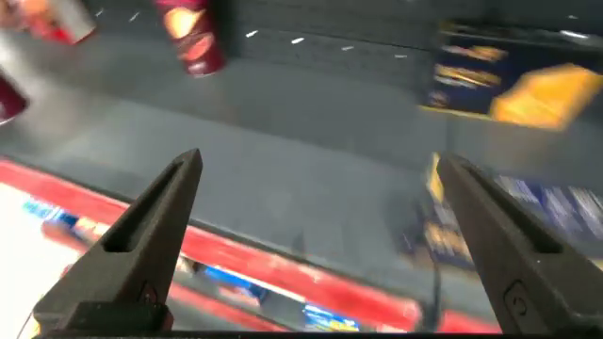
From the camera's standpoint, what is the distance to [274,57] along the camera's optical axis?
0.481 meters

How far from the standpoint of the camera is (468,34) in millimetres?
335

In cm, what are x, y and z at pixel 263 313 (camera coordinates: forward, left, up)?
(65.0, 7.7, -30.7)

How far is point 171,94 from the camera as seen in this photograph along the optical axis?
0.452 m

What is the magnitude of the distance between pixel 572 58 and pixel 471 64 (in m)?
0.092

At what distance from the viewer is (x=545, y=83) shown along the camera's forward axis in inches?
13.53

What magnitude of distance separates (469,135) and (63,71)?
0.625 metres

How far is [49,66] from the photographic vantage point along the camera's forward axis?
515mm

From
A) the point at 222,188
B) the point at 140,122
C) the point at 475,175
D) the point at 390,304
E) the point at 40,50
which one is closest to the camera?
the point at 475,175

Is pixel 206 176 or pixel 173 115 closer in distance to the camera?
pixel 206 176

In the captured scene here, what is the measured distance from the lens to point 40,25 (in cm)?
54.9

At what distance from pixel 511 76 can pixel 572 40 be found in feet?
0.196

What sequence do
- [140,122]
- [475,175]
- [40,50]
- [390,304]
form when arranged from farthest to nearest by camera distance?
[40,50], [140,122], [390,304], [475,175]

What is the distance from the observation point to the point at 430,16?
0.376 meters

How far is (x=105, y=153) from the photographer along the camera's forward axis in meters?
0.388

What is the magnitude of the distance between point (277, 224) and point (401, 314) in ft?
0.464

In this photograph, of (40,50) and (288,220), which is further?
(40,50)

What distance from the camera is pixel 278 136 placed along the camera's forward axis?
39.0cm

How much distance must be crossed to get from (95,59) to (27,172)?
242 millimetres

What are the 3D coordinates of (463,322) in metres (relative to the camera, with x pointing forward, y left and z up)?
(0.255, -0.137, -0.129)

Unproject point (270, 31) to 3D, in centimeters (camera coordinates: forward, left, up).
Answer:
(45.8, 4.3, 20.5)

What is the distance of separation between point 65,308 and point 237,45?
19.18 inches
